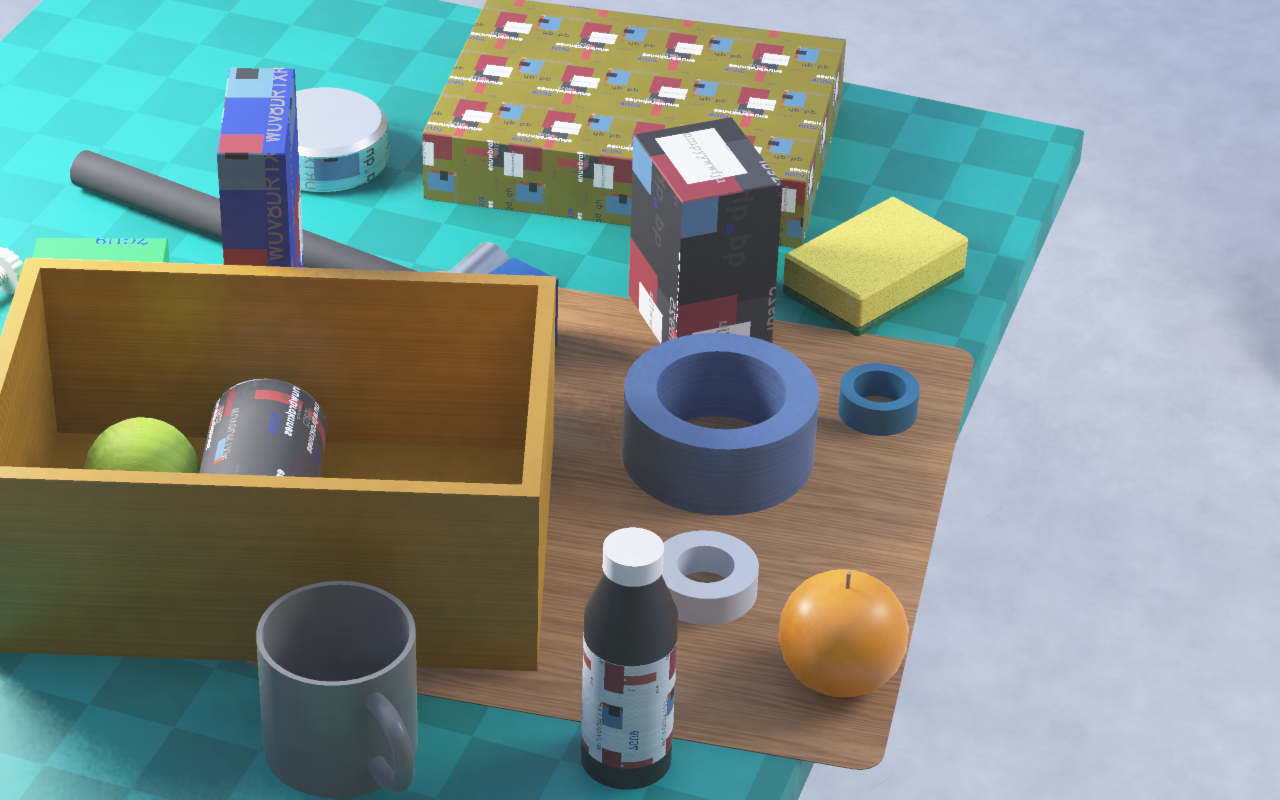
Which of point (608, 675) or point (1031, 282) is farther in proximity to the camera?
point (1031, 282)

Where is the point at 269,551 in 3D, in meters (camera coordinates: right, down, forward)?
(-0.193, 0.079, 1.603)

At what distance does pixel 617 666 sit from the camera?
1529 mm

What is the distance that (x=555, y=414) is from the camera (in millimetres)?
1833

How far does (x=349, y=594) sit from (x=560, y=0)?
214.3cm

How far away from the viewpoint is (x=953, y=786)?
8.514 feet

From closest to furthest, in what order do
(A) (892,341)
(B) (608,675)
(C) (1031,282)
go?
(B) (608,675) → (A) (892,341) → (C) (1031,282)

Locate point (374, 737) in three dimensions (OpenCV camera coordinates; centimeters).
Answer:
(-13.4, 17.1, 155.1)

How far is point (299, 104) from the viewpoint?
6.698 feet

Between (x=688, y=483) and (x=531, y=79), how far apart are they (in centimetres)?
40.5

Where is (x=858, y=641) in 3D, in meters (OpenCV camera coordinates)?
(0.114, 0.126, 1.599)

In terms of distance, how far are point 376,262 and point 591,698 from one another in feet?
1.480

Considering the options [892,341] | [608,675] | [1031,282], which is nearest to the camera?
[608,675]

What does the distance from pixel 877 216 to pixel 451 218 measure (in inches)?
10.92

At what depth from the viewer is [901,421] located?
182.3 centimetres

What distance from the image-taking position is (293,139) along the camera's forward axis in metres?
1.778

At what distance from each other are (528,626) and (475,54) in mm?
564

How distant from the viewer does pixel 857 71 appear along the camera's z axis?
139.31 inches

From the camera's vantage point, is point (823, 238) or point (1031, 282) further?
point (1031, 282)

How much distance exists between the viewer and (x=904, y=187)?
204.6 cm

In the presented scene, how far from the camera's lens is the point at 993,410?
3023 mm

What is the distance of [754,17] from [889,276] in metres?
1.766

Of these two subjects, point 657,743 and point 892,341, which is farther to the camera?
point 892,341
